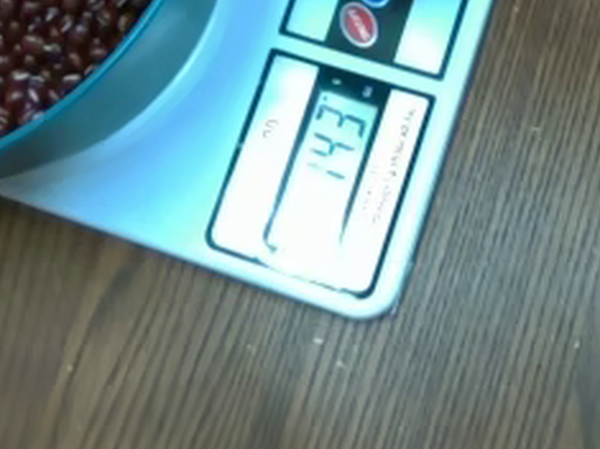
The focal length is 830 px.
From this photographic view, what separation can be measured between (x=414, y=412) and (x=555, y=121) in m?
0.103

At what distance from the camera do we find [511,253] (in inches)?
10.35

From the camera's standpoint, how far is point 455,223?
26.8 centimetres

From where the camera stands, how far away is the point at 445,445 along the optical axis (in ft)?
0.850

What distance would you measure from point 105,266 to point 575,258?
0.158 metres

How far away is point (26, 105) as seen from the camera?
24.9cm

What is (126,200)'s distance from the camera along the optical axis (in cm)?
27.5

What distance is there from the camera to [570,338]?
255 mm

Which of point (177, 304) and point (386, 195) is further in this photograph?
point (177, 304)

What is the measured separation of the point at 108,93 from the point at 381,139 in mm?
94

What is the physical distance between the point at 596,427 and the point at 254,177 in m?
0.128

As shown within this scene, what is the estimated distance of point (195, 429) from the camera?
27.8 centimetres

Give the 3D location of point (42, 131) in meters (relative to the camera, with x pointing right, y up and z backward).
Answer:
(-0.061, 0.022, -0.196)

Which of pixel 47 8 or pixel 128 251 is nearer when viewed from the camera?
pixel 47 8

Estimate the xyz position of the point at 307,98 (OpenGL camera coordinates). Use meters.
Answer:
(0.003, 0.041, -0.267)

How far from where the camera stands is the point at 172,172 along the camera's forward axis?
0.272m

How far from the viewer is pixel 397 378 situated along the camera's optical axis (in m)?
0.265

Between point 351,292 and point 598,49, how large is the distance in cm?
11.4

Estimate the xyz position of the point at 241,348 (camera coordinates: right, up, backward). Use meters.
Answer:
(-0.019, -0.040, -0.278)

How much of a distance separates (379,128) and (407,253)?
41 mm
